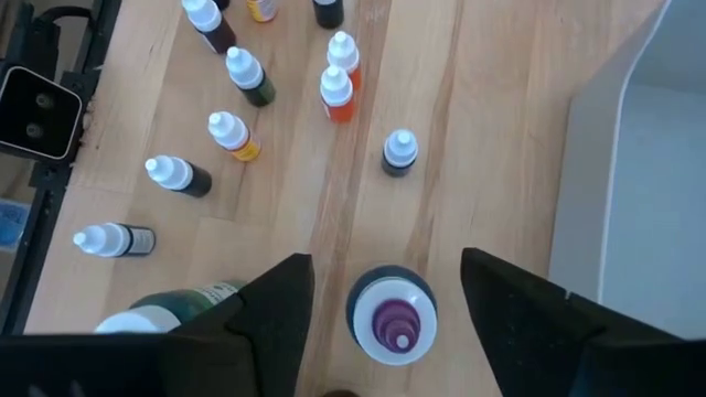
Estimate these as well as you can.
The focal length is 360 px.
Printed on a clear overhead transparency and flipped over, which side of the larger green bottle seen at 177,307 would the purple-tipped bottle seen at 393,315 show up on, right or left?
Left
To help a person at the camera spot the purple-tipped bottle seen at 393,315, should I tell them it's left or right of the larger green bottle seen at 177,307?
Right
